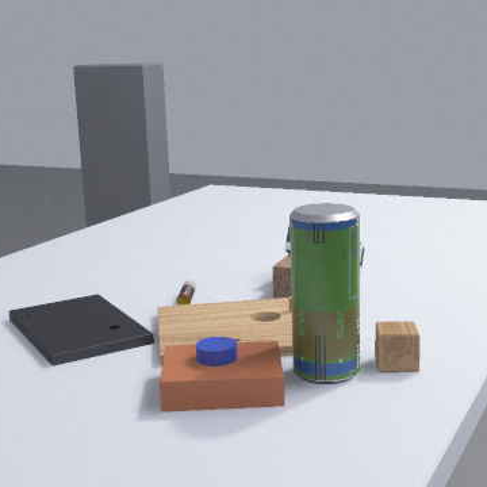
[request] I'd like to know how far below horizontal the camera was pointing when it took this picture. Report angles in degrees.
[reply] Approximately 14°.
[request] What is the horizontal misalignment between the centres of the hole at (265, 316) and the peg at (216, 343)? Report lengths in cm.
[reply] Approximately 14 cm.
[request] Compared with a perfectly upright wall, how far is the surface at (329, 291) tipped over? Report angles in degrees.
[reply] Approximately 0°.
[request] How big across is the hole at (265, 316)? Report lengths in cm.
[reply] Approximately 3 cm.
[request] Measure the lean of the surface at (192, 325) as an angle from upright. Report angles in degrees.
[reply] Approximately 90°.
